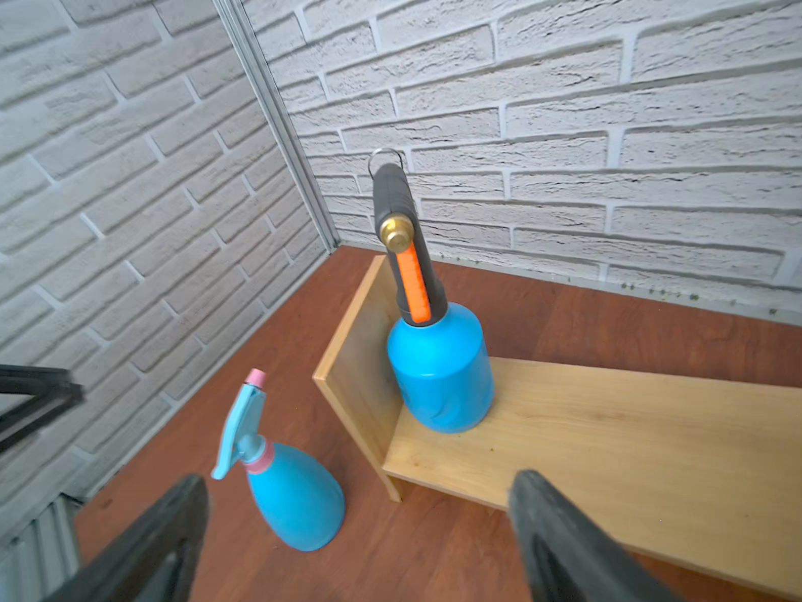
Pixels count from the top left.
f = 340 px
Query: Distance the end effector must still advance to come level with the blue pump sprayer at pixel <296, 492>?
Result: Approximately 17.3 centimeters.
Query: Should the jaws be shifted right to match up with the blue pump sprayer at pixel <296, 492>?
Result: No
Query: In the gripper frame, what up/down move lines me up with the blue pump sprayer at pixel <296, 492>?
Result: Down by 24.3 centimeters.
